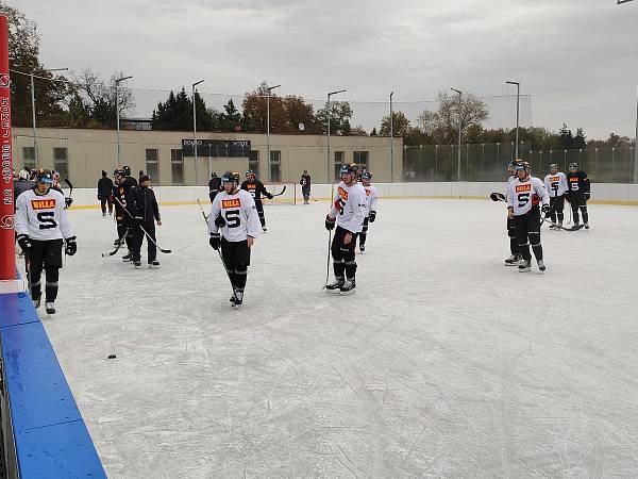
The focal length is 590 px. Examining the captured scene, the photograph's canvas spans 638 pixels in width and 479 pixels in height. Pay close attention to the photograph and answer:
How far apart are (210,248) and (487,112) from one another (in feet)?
95.5

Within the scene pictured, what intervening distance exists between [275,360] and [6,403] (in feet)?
8.61

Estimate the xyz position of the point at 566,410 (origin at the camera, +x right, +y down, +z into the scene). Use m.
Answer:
(1.60, 1.11, 3.80)

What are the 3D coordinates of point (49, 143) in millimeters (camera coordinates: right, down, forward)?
(-10569, -3777, 23469)

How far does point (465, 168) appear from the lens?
31.7 meters

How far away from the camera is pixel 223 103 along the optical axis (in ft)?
110

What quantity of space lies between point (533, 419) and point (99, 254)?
9.31m

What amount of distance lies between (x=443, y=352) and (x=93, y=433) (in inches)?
112

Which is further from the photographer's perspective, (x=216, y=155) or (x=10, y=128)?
(x=216, y=155)

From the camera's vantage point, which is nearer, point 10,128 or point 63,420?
point 63,420

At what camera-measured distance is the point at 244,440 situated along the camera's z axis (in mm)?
3420

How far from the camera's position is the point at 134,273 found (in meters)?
9.31

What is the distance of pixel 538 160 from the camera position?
97.5 ft

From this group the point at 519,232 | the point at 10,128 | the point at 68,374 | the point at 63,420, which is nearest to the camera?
the point at 63,420

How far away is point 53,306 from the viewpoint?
6711mm

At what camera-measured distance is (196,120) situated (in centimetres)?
3083

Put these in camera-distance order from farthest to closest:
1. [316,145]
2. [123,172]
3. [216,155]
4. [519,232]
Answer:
1. [316,145]
2. [216,155]
3. [123,172]
4. [519,232]

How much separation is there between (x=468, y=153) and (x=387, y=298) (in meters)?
26.1

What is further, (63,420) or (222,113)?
(222,113)

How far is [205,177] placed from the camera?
29.3m

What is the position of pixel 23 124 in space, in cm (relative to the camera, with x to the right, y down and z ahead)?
(-1748, -684, 3548)

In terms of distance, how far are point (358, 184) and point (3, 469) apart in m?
5.66

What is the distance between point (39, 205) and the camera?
6631mm
